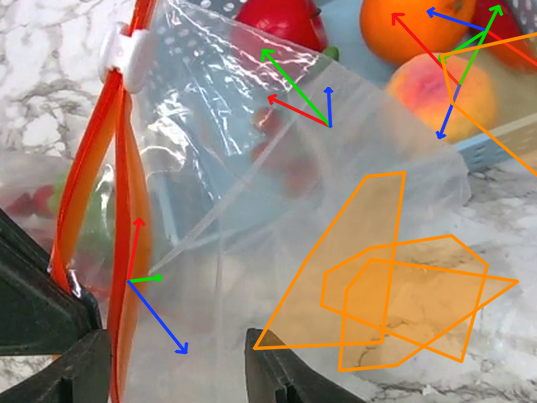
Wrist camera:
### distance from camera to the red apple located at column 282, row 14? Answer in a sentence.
The camera sees the red apple located at column 282, row 14 at a depth of 0.378 m.

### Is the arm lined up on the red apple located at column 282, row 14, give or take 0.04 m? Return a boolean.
False

